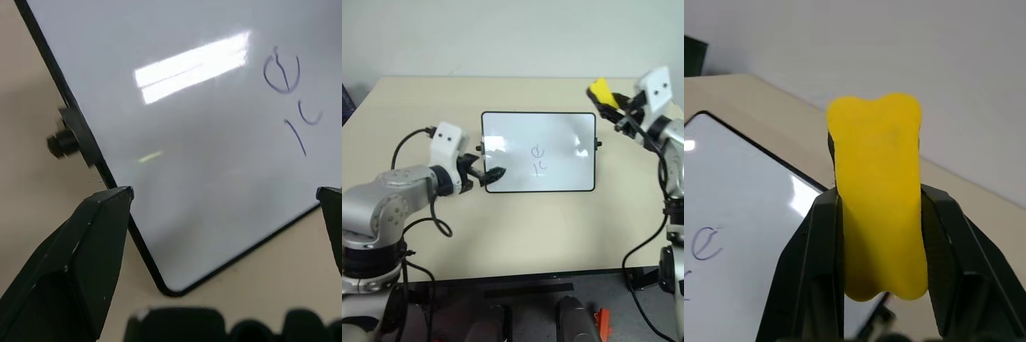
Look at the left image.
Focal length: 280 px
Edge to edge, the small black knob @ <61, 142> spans 14 millimetres.
